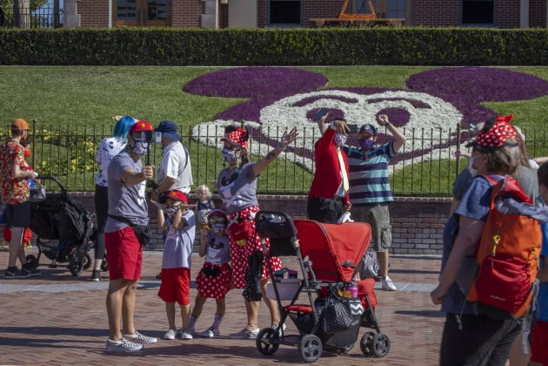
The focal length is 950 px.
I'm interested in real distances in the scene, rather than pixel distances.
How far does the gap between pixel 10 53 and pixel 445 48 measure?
1145 cm

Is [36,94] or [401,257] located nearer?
[401,257]

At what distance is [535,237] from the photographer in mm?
4746

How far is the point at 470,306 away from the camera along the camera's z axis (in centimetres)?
477

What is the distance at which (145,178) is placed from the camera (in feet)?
24.1

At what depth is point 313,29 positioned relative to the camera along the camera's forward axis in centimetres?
2502

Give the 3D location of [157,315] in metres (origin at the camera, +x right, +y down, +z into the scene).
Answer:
(-1.12, 1.27, 9.16)

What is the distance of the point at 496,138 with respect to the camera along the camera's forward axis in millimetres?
4879

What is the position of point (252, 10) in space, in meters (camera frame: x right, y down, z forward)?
(-0.65, -5.27, 29.23)

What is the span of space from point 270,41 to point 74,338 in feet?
56.8

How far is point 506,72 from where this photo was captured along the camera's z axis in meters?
22.3

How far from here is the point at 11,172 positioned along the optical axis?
11.2m

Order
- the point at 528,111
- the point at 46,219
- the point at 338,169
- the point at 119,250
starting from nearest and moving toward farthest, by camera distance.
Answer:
the point at 119,250 → the point at 338,169 → the point at 46,219 → the point at 528,111

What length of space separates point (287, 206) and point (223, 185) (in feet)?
21.1

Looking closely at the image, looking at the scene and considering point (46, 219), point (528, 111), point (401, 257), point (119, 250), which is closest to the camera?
point (119, 250)

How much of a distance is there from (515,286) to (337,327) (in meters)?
2.73

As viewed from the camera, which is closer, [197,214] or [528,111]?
[197,214]

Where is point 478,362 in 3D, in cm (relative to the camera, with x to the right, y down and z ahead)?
(102, 89, 476)

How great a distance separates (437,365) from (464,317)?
2.46 m

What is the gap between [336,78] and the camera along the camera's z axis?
2231 centimetres

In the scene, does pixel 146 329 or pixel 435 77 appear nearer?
pixel 146 329

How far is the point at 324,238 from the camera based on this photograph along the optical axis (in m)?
7.58

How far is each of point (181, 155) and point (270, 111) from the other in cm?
1020
